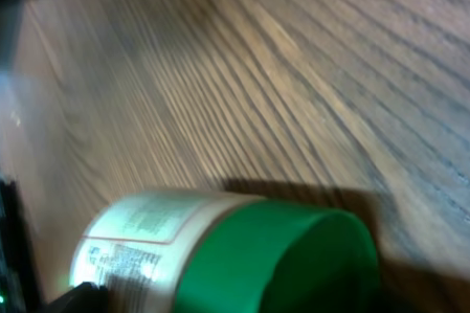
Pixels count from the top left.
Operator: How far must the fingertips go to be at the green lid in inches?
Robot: Estimated at 1.0 inches.
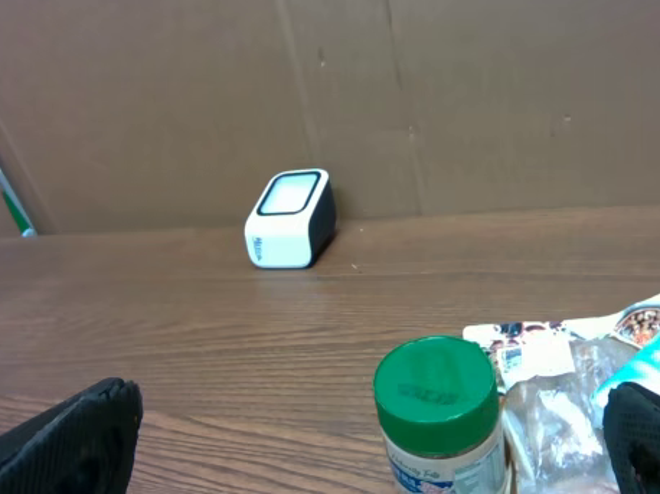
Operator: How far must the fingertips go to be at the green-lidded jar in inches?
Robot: Estimated at 5.6 inches.
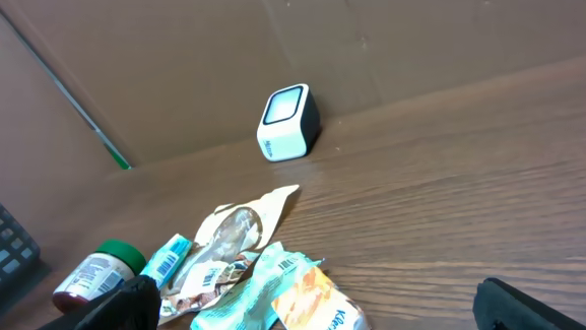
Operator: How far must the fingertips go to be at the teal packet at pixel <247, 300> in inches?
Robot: Estimated at 9.0 inches.
